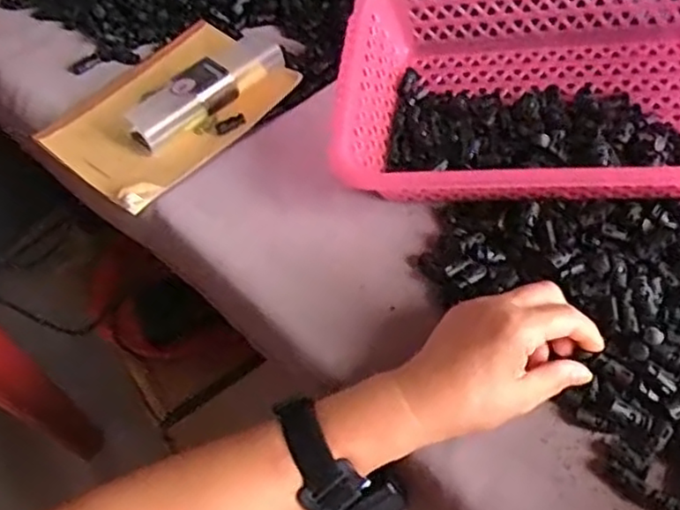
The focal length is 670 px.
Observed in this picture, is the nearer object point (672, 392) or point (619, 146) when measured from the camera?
point (672, 392)

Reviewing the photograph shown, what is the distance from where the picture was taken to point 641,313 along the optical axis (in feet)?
1.472

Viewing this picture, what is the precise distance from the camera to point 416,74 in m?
0.604

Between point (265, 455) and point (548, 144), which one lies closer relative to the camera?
point (265, 455)

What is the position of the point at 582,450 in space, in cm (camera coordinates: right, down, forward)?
(15.8, 12.7, 42.9)

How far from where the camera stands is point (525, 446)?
0.432 m

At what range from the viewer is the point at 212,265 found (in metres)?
0.523

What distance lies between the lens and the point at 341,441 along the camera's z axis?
1.309ft

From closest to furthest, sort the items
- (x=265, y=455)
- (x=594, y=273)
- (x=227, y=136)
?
(x=265, y=455) → (x=594, y=273) → (x=227, y=136)

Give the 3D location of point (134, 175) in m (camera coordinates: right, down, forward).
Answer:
(-0.176, -0.068, 0.589)

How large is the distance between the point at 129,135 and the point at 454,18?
306 millimetres

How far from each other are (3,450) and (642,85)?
85.9cm

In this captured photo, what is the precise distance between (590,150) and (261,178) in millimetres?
268

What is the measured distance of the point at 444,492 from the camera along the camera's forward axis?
419 millimetres

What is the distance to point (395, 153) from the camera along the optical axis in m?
0.561

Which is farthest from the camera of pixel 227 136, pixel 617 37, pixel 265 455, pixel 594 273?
pixel 227 136

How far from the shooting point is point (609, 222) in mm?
486

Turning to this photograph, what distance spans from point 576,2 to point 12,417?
0.809 metres

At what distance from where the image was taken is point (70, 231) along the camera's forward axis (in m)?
0.871

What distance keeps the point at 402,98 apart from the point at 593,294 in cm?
24.2

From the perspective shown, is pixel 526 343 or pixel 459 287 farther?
pixel 459 287

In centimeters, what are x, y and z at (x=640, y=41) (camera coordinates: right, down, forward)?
(25.6, -18.1, 56.0)

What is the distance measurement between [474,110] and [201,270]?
260 mm
